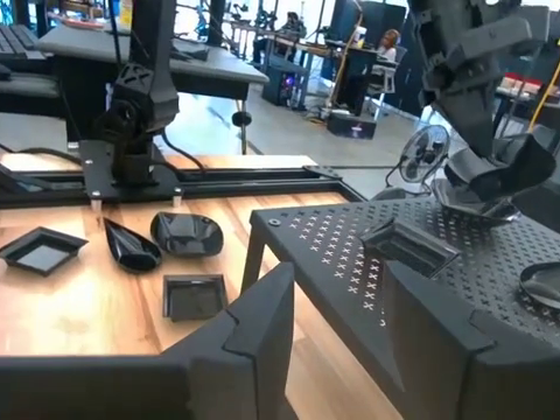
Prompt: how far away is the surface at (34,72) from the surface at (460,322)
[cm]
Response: 96.5

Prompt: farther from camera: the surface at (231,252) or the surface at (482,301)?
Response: surface at (231,252)

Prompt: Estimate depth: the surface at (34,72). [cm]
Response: 81.0

